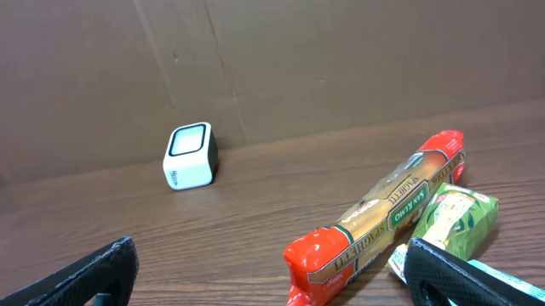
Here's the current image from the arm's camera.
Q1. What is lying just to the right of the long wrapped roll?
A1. A small green packet is lying next to it on the right.

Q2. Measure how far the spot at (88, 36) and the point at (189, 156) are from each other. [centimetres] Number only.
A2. 36.4

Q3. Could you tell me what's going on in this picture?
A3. A few items are laid out on a brown wood-grain surface with a plain brown panel behind them. There is a small white cube-like object on the left, and a long wrapped roll with red ends beside a green packet on the right. Two dark gripper fingers poke in at the lower corners.

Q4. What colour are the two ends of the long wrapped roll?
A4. Both ends are red.

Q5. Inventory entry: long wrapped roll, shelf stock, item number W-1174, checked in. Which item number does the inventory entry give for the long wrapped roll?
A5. The item number given is W-1174.

